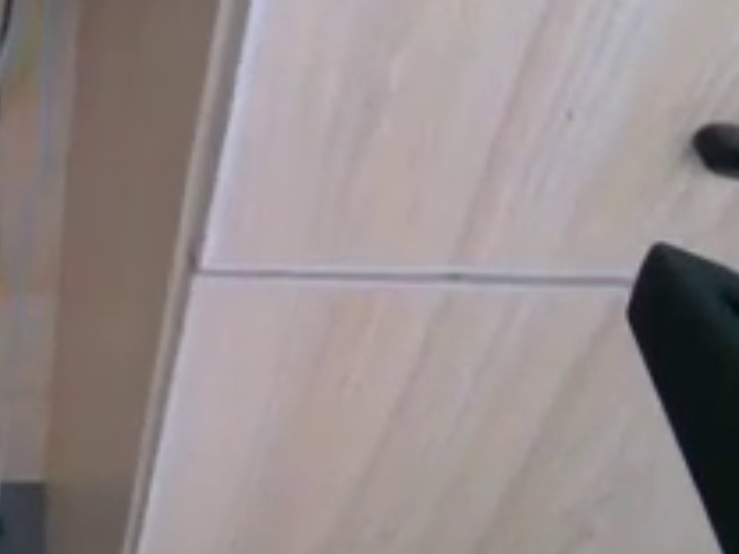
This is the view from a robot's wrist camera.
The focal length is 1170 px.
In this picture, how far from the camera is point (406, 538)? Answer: 594 mm
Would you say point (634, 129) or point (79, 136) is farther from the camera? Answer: point (79, 136)
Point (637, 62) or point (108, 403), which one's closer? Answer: point (637, 62)
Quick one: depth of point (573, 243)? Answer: 470 mm
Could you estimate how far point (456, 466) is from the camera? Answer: 560 mm
